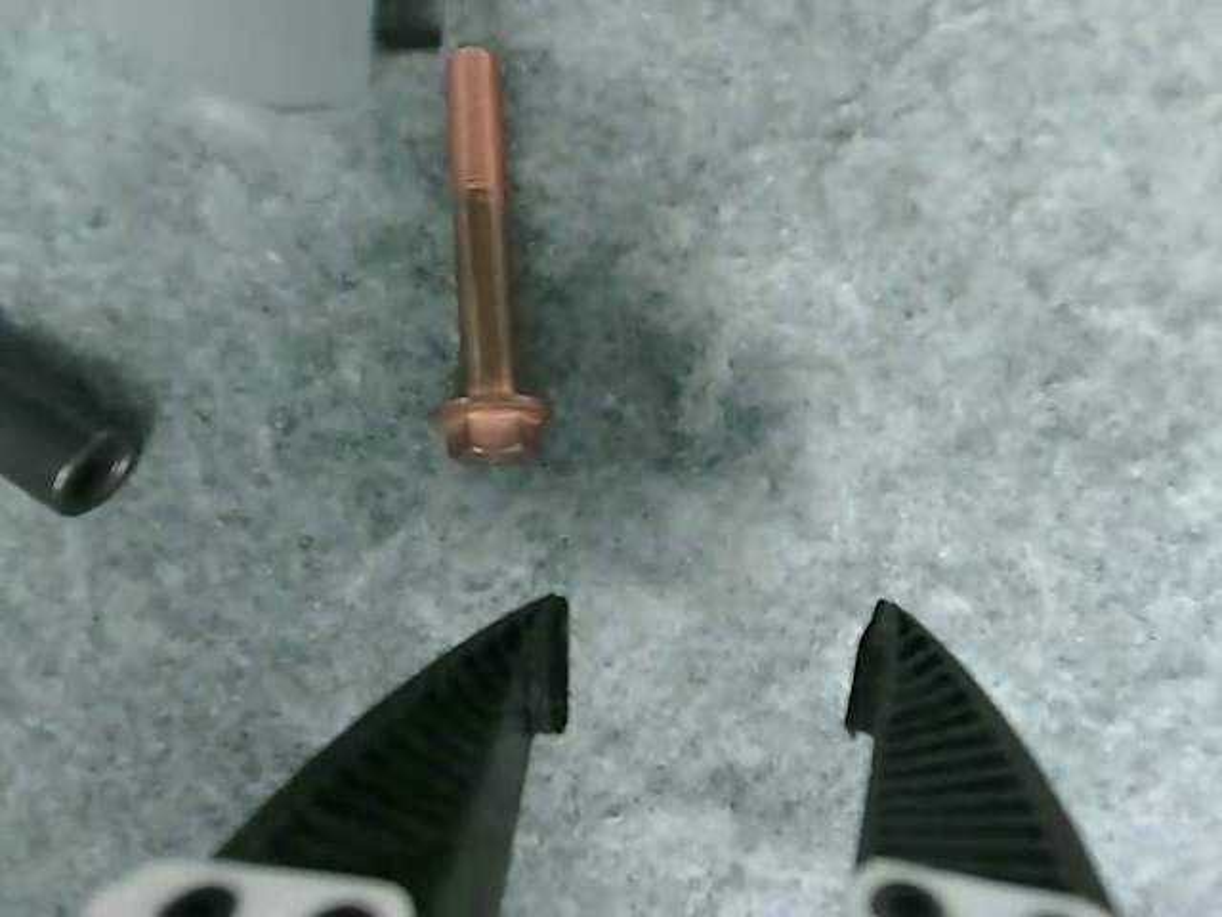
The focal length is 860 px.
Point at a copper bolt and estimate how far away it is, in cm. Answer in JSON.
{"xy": [482, 268], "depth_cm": 14.7}
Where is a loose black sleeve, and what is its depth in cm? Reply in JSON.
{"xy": [62, 446], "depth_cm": 13.2}
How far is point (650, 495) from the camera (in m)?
0.156
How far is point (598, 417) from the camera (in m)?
0.155
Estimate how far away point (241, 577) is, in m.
0.148
